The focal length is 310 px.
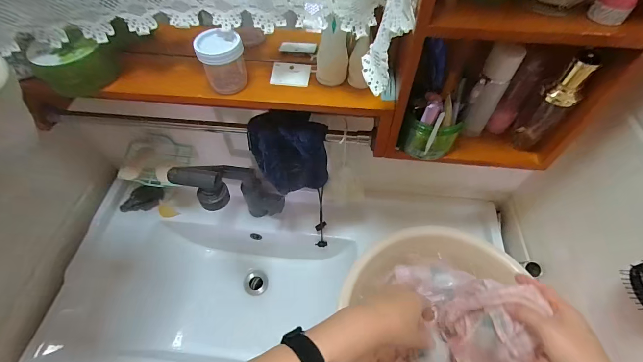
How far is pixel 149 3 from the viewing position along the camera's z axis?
38.8 centimetres

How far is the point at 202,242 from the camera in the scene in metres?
0.791

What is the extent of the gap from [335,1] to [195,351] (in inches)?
30.44

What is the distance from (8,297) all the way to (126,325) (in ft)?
0.673

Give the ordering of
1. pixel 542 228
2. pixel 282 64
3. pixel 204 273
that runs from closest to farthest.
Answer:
1. pixel 282 64
2. pixel 542 228
3. pixel 204 273

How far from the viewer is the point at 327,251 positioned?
0.761 metres

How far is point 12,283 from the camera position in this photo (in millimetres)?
556

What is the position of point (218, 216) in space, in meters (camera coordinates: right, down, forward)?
(-0.244, 0.083, 0.746)

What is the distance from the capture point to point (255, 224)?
763 millimetres

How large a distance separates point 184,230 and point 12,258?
29.9 centimetres

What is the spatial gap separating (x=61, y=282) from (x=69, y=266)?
0.052 meters

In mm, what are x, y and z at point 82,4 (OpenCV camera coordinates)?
(-288, -212, 378)

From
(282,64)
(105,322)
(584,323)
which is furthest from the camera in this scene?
(105,322)

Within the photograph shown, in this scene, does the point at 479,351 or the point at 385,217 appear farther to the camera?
the point at 385,217

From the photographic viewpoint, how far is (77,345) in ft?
2.035

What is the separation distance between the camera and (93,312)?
0.651 meters

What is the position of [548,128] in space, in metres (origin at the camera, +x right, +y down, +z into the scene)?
(0.330, -0.077, 0.457)

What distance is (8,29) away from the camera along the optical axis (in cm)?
37.1

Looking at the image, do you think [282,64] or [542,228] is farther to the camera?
[542,228]

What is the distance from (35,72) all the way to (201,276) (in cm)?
52.1

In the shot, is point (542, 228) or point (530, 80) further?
point (542, 228)

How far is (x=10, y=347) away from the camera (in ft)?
1.917
